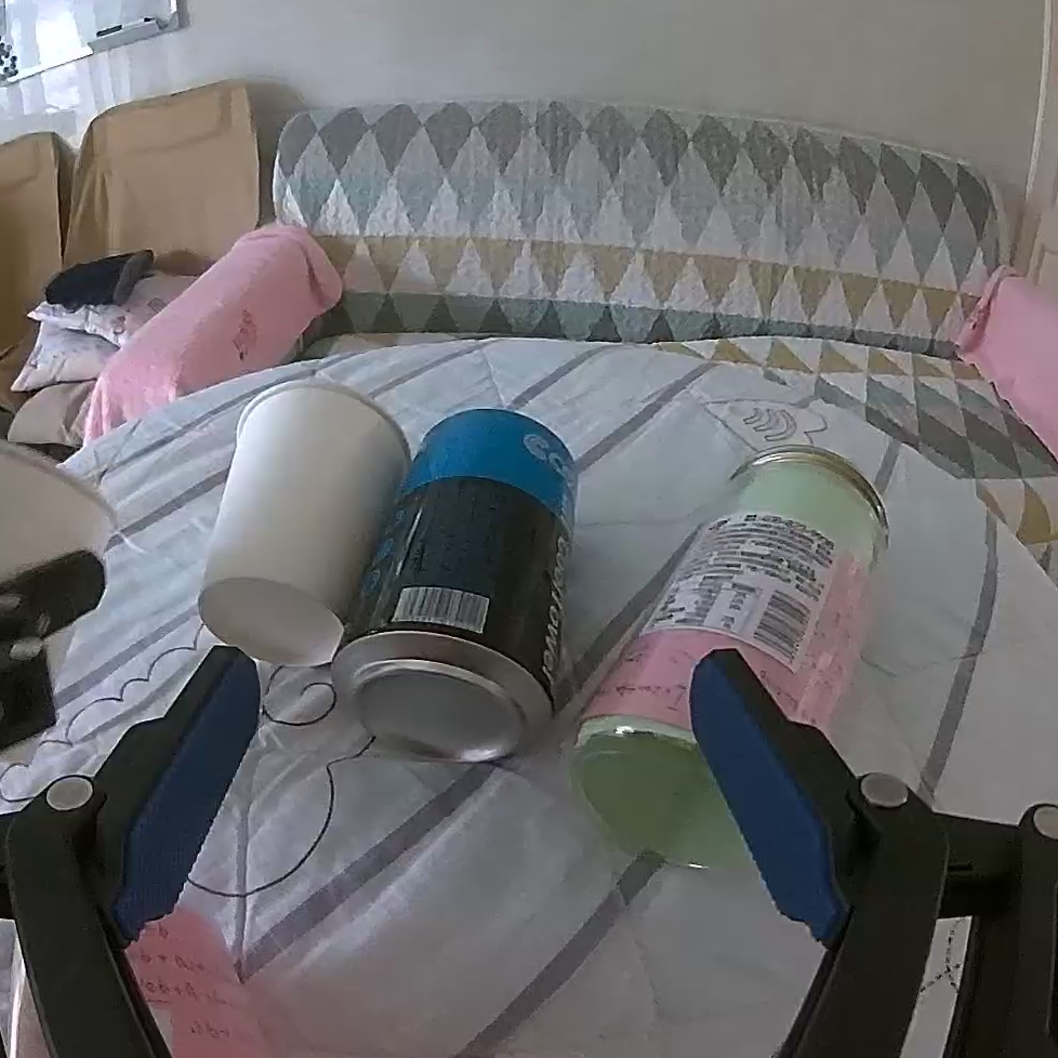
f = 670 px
The blue-and-black can located at 474,589: how wide?
Answer:
2.3 inches
how far away is the sofa located at 636,232 from the camera in this shot
Answer:
46.4 inches
Which is closer: the blue-and-black can located at 474,589, the round table located at 971,610?
Answer:
the blue-and-black can
Next, the distance between the sofa located at 636,232 and the round table located at 971,610.
Answer:
43.3 inches
